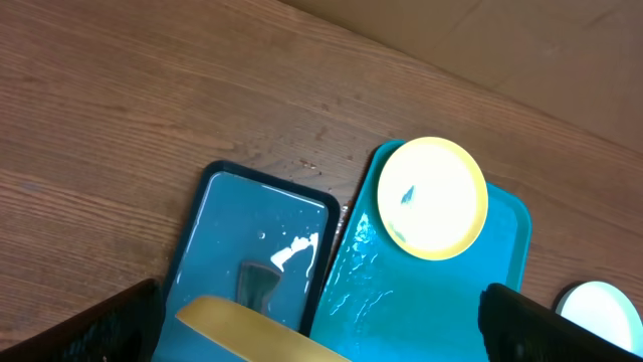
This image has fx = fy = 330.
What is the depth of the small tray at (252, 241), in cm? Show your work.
True size ~ 19.8 cm
Edges: (171, 256), (318, 296)
Size in the image = sqrt((318 - 171)**2 + (296 - 256)**2) = 152 px
Distance from the camera = focal length * true size / size in the image = 330 * 19.8 / 152 = 43.0 cm
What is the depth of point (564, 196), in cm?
59.9
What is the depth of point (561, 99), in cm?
58.1
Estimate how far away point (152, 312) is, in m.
0.090
